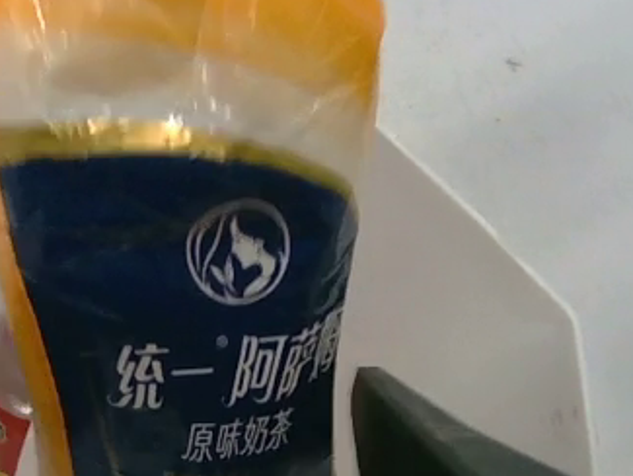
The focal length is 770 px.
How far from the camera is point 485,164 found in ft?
1.85

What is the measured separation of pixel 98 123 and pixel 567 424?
149 millimetres

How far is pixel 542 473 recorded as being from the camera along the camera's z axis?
96 millimetres

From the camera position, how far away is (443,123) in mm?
568

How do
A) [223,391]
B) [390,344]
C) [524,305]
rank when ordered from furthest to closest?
[390,344] > [524,305] > [223,391]

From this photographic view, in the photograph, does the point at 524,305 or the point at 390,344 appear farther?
the point at 390,344

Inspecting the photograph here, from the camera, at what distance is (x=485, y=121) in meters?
0.58

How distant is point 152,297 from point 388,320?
13.8 cm

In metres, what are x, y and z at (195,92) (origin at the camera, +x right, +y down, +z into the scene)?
(-0.016, -0.019, 0.101)

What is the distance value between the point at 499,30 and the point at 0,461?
0.49 metres

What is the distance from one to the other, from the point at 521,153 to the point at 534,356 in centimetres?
38.7

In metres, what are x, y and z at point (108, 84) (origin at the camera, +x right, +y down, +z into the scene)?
(-0.027, -0.020, 0.099)

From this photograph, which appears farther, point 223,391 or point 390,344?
point 390,344

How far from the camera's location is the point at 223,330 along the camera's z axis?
107 millimetres

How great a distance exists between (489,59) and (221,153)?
0.53m

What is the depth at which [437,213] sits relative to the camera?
0.22 m

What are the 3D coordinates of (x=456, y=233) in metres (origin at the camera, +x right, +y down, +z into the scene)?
(0.038, -0.001, 0.220)

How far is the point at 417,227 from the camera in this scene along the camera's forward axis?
22.5cm

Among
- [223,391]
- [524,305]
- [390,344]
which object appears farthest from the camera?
[390,344]

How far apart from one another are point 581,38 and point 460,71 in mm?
105

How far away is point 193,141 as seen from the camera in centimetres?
10.0

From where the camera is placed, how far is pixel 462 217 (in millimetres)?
218
